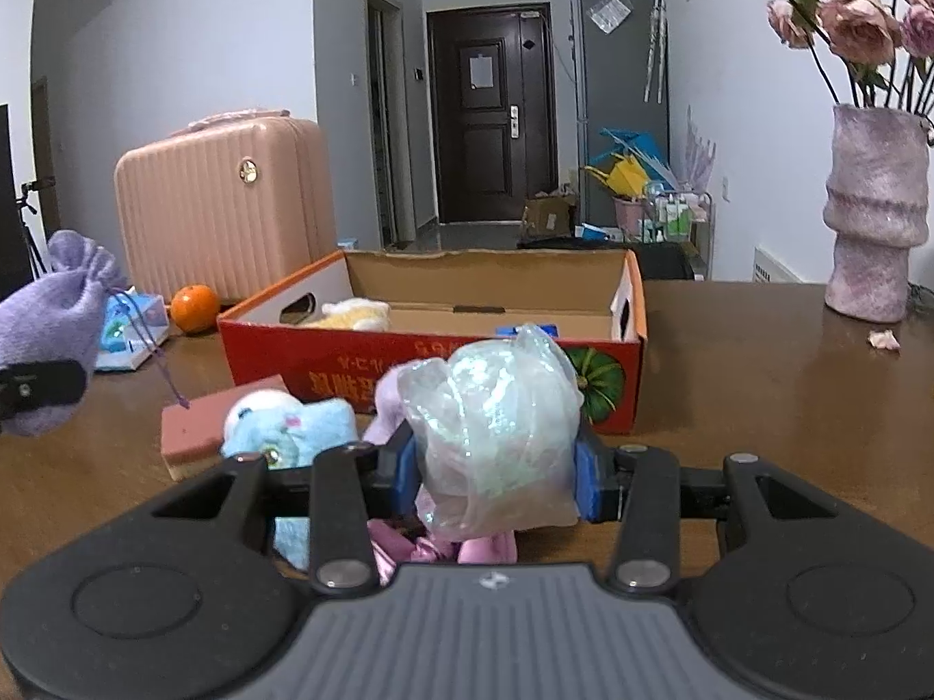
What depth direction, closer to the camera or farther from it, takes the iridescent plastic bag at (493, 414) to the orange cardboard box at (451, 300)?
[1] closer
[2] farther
[2]
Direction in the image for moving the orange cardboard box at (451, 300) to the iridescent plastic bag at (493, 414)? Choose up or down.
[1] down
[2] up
[1]
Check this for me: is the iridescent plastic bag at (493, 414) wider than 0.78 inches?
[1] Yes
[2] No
[1]
